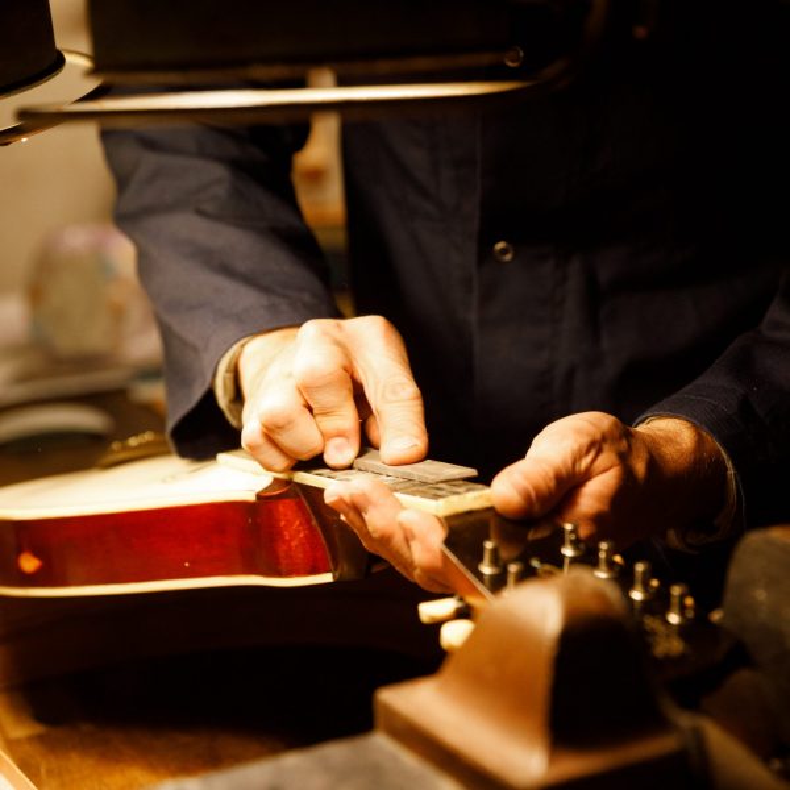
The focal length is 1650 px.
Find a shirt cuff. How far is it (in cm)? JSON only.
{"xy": [722, 519], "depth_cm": 96.4}
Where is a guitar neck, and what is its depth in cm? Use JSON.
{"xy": [410, 490], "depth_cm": 85.6}
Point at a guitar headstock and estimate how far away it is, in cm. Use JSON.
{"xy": [565, 551], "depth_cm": 77.3}
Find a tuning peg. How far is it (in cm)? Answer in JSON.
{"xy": [570, 544], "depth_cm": 77.6}
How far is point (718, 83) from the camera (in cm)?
108.0
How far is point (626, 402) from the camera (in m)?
1.107
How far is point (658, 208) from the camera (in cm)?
109.0
